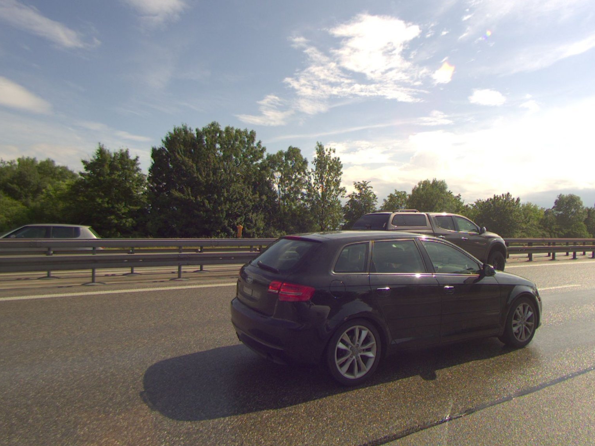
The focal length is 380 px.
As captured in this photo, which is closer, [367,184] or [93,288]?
[93,288]

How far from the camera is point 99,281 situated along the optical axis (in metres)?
9.27

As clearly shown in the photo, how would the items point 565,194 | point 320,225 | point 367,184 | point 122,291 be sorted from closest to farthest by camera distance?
point 122,291, point 320,225, point 367,184, point 565,194

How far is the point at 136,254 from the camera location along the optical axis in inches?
379

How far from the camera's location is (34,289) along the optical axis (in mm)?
8075

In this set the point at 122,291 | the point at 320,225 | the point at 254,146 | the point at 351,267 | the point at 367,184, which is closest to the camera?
the point at 351,267

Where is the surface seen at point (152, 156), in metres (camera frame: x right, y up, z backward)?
(-14.53, 6.43, -39.66)

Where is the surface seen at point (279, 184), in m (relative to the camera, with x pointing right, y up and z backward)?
(-2.16, 4.51, -47.05)

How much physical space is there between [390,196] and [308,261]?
199ft

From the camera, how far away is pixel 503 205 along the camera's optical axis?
54.4 metres

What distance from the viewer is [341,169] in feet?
140

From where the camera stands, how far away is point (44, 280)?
9.65 metres

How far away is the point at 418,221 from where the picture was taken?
10164 mm

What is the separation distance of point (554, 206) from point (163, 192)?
228ft

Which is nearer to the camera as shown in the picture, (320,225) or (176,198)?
(176,198)

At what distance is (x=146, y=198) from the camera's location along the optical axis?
33.8 meters

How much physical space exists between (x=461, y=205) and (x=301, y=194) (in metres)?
37.8

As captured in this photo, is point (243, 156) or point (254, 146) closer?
point (254, 146)

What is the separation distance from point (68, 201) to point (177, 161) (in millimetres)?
9566

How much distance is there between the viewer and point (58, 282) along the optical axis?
9.30 meters

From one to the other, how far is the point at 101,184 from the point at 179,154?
23.8 feet

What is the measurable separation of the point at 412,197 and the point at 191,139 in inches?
1138

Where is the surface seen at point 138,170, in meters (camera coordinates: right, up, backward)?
(-13.78, 4.35, -34.26)
